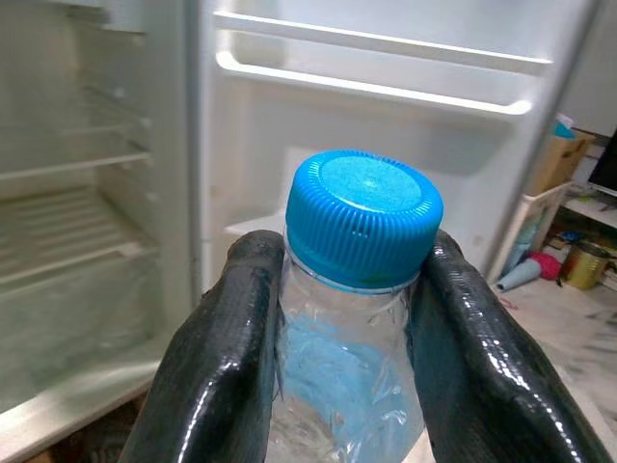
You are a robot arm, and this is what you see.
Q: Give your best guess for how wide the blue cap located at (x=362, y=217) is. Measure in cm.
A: roughly 2.9 centimetres
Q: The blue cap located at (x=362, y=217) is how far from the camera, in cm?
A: roughly 6.9 centimetres
